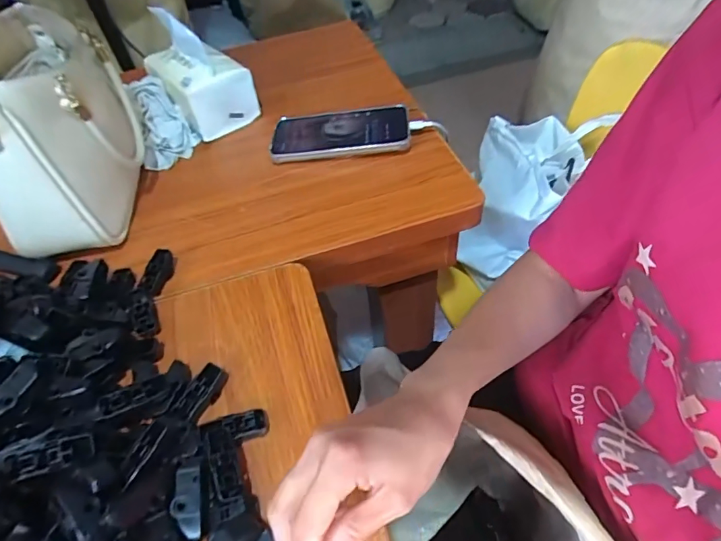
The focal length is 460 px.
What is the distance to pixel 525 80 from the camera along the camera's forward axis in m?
1.635

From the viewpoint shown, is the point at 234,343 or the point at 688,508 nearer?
the point at 688,508

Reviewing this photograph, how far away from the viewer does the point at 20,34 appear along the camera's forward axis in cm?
47.9

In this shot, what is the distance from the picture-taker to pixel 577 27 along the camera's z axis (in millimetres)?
1013

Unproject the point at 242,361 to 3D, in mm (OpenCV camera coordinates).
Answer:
(-99, 77, 384)

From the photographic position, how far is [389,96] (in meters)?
0.644

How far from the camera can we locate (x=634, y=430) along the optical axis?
0.329m

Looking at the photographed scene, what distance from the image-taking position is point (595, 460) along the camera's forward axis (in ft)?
1.067

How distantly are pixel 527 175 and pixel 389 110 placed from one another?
217 mm

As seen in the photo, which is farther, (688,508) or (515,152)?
(515,152)

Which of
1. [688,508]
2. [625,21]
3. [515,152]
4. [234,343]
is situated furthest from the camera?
[625,21]

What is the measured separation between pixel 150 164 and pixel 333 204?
244 millimetres

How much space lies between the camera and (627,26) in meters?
0.982

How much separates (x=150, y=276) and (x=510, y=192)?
46.7 centimetres

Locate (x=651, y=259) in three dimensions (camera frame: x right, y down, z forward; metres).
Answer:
(0.166, -0.006, 0.261)

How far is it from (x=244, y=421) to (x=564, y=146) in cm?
66.7

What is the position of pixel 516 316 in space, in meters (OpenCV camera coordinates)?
(0.116, 0.034, 0.340)

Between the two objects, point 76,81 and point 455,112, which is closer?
point 76,81

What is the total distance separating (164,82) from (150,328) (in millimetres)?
345

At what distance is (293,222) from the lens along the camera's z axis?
1.576 ft

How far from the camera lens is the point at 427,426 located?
10.31 inches

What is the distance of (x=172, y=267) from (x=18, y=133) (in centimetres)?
16.4

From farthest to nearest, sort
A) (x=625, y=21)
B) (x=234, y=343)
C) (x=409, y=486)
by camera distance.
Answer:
(x=625, y=21) > (x=234, y=343) > (x=409, y=486)
